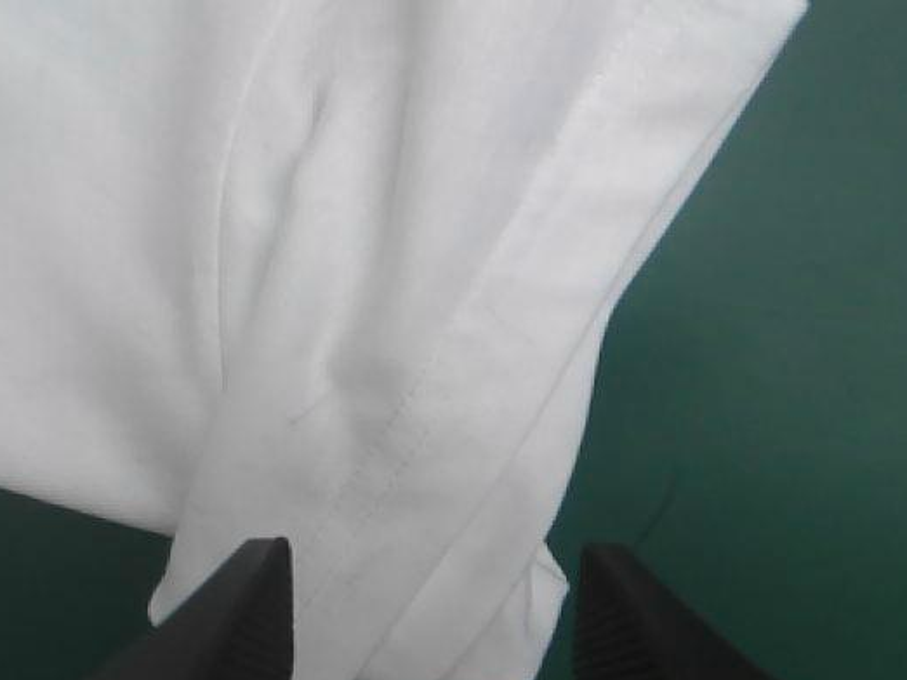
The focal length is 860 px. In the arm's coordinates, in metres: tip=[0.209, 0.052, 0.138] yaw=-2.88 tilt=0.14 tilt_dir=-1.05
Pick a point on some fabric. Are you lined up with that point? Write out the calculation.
Fabric: at (230, 273)
Where the gripper would land: (440, 476)
Gap right in the image ~ -0.044 m
Gap up in the image ~ 0.039 m
Image right, in the arm's axes = (cos(yaw), sin(yaw)) = (cos(-2.88), sin(-2.88)) = (-0.966, -0.259)
Image up, in the arm's axes = (-sin(yaw), cos(yaw)) = (0.259, -0.966)
Move = gap right * image right + gap up * image up = -0.044 * (-0.966, -0.259) + 0.039 * (0.259, -0.966) = (0.053, -0.026) m
Target = tip + move = (0.209, 0.052) + (0.053, -0.026) = (0.262, 0.026) m
Distance to move = sqrt(0.053**2 + (-0.026)**2) = 0.059 m
Lined up (within 0.02 m)? 0.059 >= 0.02, so no
